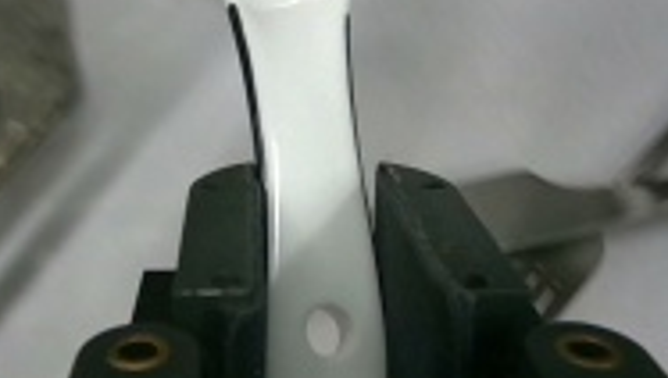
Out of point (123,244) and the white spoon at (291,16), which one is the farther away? Point (123,244) lies farther out.
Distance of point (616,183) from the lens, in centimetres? Around 23.6cm.
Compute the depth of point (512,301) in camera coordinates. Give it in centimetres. About 6.9cm from the camera.
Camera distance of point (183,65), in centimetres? It's roughly 22.5cm from the lens.
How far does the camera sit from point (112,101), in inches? Looks like 8.5in.
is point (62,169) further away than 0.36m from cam no
